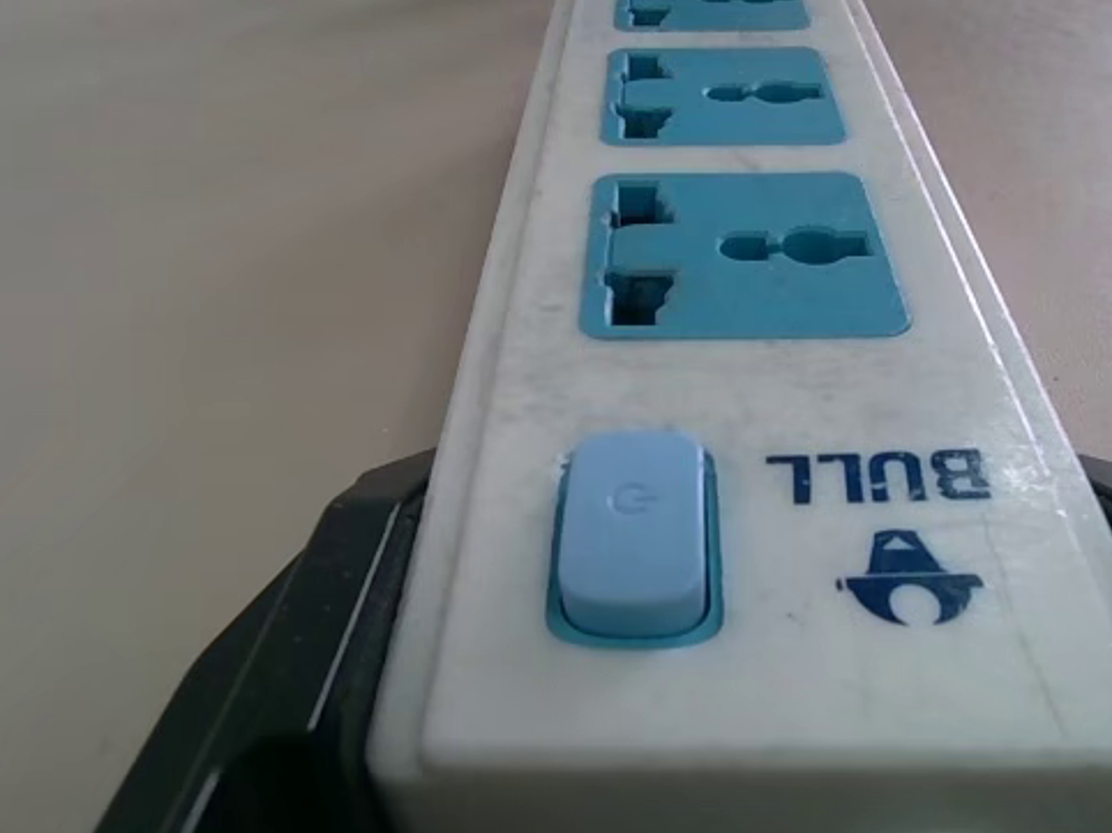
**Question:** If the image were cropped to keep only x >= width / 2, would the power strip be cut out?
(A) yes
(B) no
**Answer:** (B)

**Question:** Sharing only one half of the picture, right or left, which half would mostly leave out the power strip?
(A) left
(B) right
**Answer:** (A)

